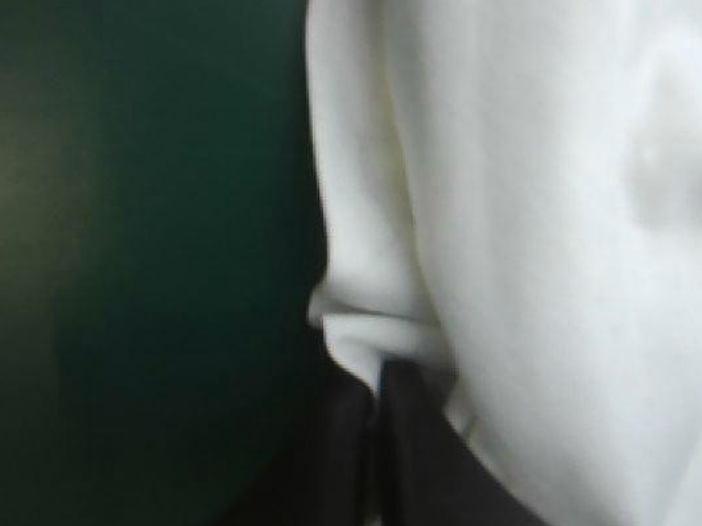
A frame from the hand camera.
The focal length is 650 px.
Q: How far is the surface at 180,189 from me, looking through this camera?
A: Approximately 11.4 centimetres.
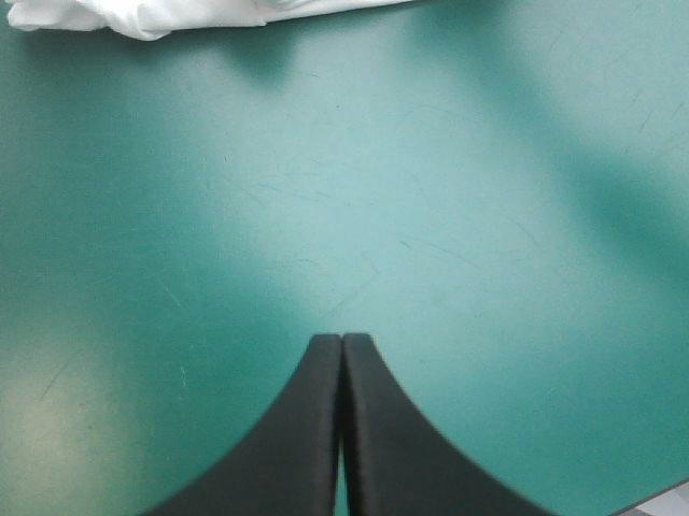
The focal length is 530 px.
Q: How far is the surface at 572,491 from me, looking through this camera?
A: Approximately 30.7 centimetres.
